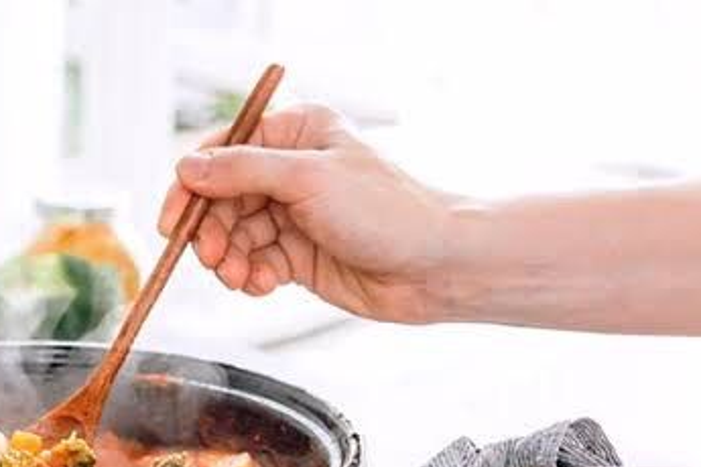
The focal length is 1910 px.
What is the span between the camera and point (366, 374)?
5.79ft

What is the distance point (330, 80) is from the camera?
253cm

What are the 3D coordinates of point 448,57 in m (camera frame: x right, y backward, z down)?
(0.12, -2.28, -0.21)

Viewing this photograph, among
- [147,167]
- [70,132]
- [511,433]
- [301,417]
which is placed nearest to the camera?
[301,417]

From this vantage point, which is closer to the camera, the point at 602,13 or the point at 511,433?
the point at 511,433

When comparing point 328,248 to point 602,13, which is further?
point 602,13

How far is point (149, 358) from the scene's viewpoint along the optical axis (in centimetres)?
122

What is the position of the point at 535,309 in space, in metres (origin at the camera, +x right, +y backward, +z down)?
(0.12, -1.27, 0.05)

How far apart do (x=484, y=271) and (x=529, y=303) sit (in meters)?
0.04

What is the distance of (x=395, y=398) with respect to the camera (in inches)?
62.9

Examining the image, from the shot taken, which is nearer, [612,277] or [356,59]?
[612,277]

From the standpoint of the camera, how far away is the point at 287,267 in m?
1.34

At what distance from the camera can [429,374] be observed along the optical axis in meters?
1.77

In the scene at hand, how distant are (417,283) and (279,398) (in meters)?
0.15

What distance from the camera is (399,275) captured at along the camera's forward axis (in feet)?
4.18

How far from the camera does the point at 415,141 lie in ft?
7.32

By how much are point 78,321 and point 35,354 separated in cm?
25

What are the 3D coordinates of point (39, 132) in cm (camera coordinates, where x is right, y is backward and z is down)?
(-30, -185, -10)

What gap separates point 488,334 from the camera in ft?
6.35

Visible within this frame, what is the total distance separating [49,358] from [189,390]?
91mm

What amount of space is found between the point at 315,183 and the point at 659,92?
98cm

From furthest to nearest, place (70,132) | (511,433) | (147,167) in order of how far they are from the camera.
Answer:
(70,132) > (147,167) > (511,433)

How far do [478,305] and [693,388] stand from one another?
589 mm
